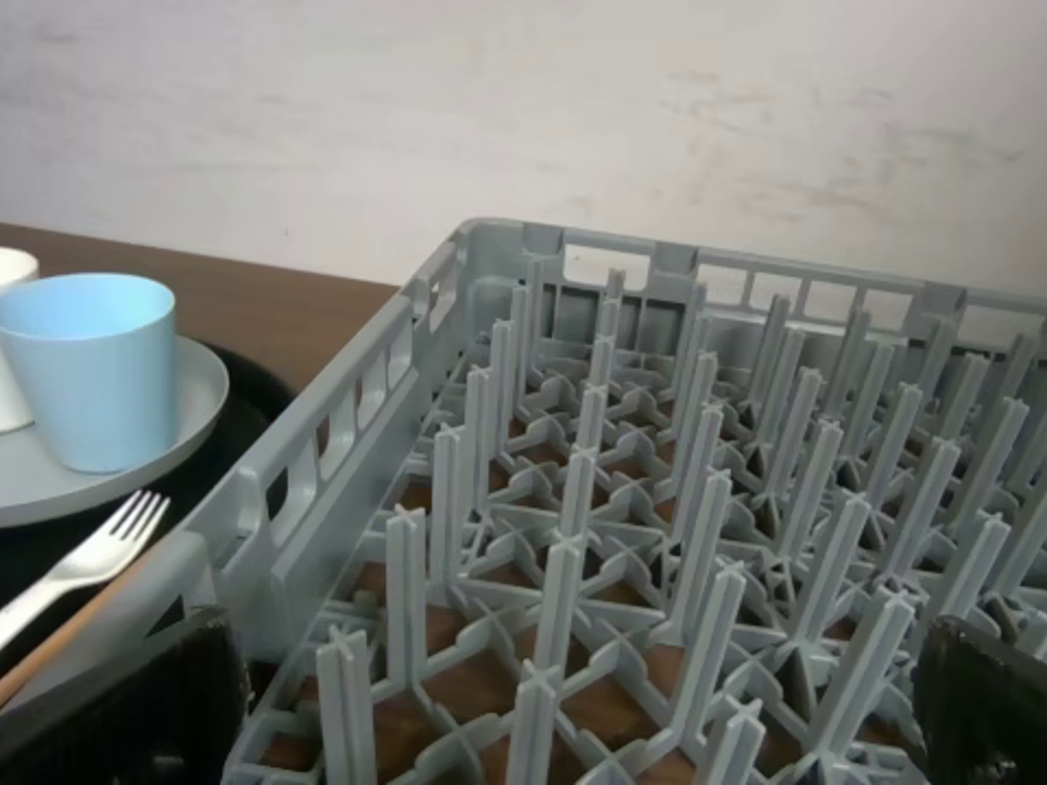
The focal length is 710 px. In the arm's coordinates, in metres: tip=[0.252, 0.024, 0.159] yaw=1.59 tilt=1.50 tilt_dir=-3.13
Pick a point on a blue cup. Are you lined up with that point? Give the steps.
Blue cup: pixel (97, 428)
Going straight down, the gripper lands: below the image
Error right in the image ≈ -0.227 m
Error up in the image ≈ 0.227 m
Image right, in the arm's axes = (cos(yaw), sin(yaw)) = (cos(1.59), sin(1.59)) = (-0.019, 1.000)
Image up, in the arm's axes = (-sin(yaw), cos(yaw)) = (-1.000, -0.019)
Move = error right × image right + error up × image up = -0.227 × (-0.019, 1.000) + 0.227 × (-1.000, -0.019) = (-0.223, -0.231) m
Target = tip + move = (0.252, 0.024) + (-0.223, -0.231) = (0.029, -0.207) m
Distance to move = √((-0.223)² + (-0.231)²) = 0.321 m
Lined up (within 0.02 m)? 0.321 ≥ 0.02, so no
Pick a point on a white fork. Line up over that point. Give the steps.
White fork: pixel (112, 546)
Going straight down, the gripper lands: below the image
Error right in the image ≈ -0.197 m
Error up in the image ≈ 0.178 m
Image right, in the arm's axes = (cos(yaw), sin(yaw)) = (cos(1.59), sin(1.59)) = (-0.019, 1.000)
Image up, in the arm's axes = (-sin(yaw), cos(yaw)) = (-1.000, -0.019)
Move = error right × image right + error up × image up = -0.197 × (-0.019, 1.000) + 0.178 × (-1.000, -0.019) = (-0.174, -0.200) m
Target = tip + move = (0.252, 0.024) + (-0.174, -0.200) = (0.078, -0.176) m
Distance to move = √((-0.174)² + (-0.200)²) = 0.265 m
Lined up already (within 0.02 m)? 0.265 ≥ 0.02, so no
